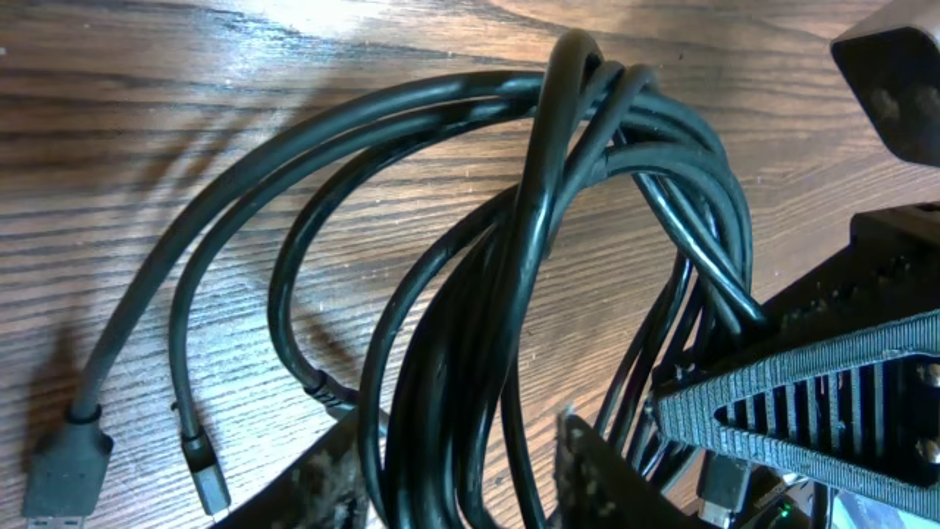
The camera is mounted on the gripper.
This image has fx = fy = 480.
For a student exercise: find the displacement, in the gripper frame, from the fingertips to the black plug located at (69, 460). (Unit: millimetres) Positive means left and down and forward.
(99, 23, 13)
